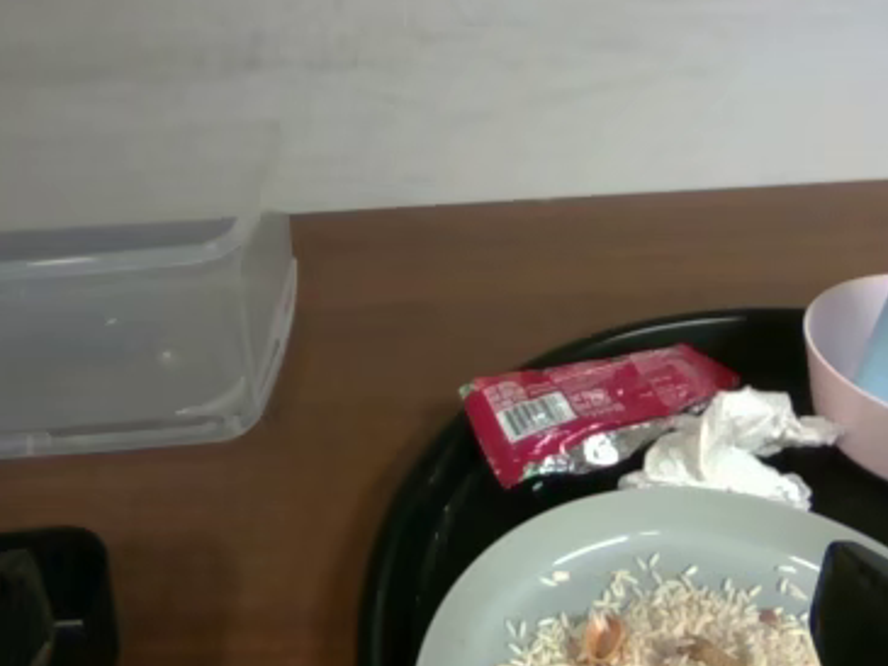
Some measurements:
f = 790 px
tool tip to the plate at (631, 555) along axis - 159 mm.
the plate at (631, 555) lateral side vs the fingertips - Right.
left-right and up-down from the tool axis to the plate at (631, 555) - 75 mm to the right, 145 mm down.
